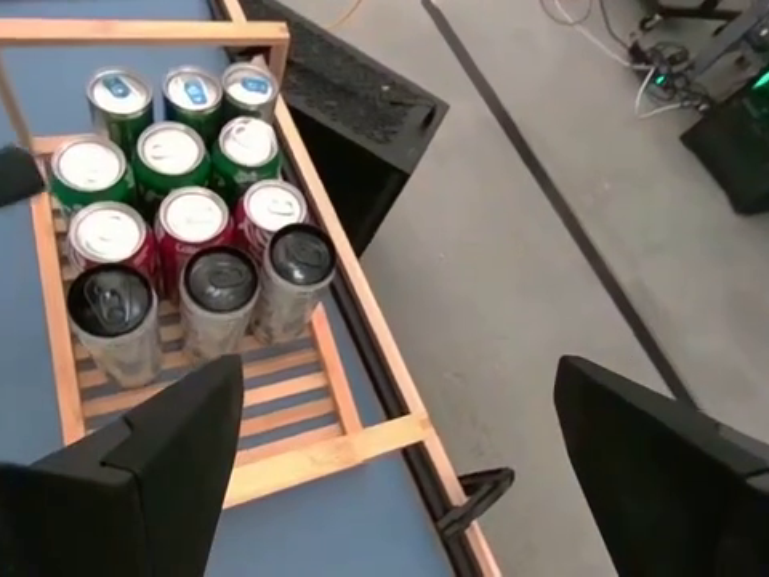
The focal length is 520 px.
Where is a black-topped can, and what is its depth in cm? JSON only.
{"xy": [218, 287], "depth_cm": 37.5}
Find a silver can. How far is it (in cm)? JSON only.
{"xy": [247, 79], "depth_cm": 48.5}
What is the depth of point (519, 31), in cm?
227.7
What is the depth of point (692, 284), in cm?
190.8
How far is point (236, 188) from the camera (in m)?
0.472
